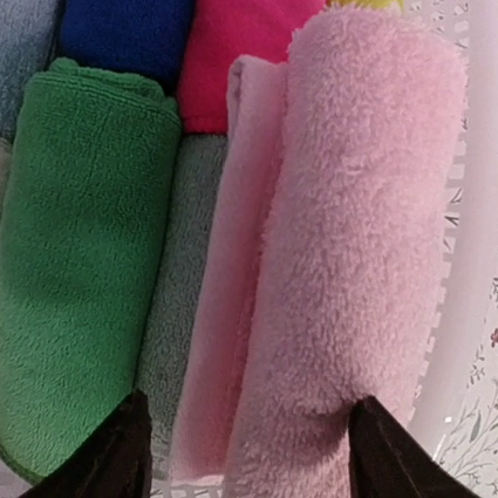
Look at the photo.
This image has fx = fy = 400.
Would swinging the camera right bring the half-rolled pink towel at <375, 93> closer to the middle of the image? yes
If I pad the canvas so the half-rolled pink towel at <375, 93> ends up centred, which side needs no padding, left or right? left
